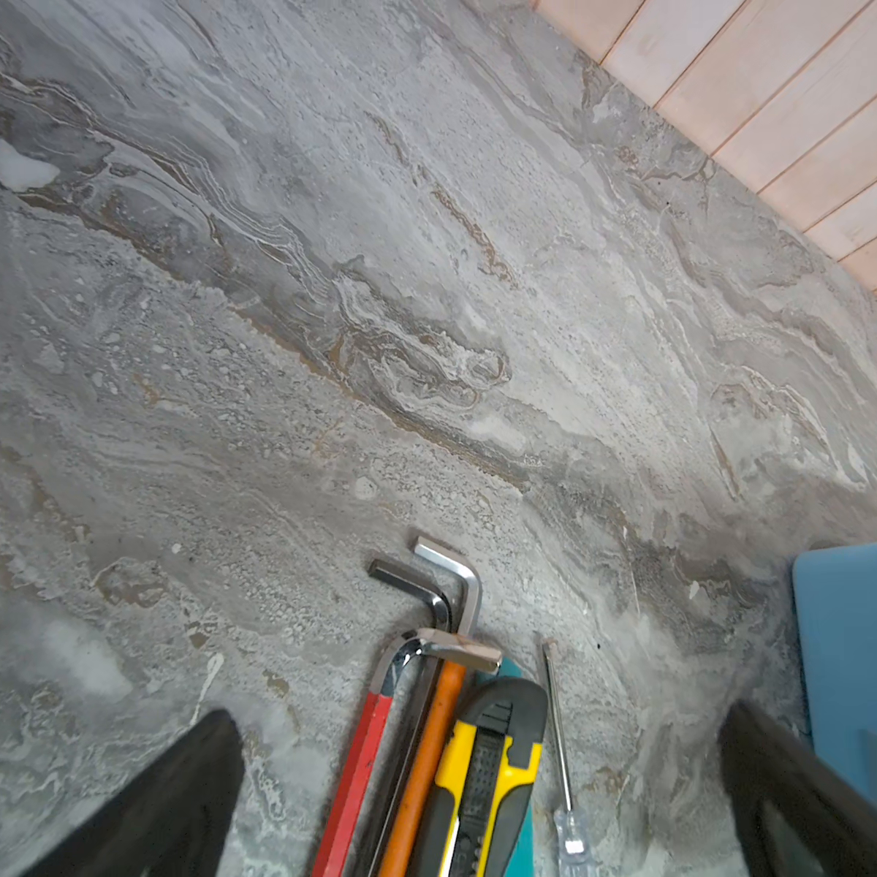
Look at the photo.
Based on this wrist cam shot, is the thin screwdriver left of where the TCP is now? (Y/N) N
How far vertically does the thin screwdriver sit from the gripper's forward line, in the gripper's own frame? down: 17.6 cm
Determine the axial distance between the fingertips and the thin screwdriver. 7.1 cm
